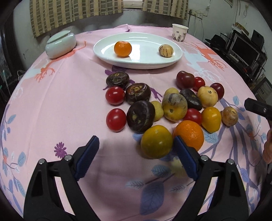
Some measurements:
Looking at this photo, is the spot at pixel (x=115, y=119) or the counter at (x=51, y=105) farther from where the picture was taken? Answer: the counter at (x=51, y=105)
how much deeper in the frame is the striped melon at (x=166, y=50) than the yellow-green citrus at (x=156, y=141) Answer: 5.4 inches
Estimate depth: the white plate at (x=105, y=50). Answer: 10.6 inches
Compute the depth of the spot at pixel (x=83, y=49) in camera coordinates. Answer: 11.7 inches
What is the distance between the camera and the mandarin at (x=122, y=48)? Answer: 8.9 inches
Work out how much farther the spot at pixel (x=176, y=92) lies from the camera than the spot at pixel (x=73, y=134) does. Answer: 1.1 inches
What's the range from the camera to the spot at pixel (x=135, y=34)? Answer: 12.8 inches
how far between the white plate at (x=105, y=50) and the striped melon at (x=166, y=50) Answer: 6.9 inches
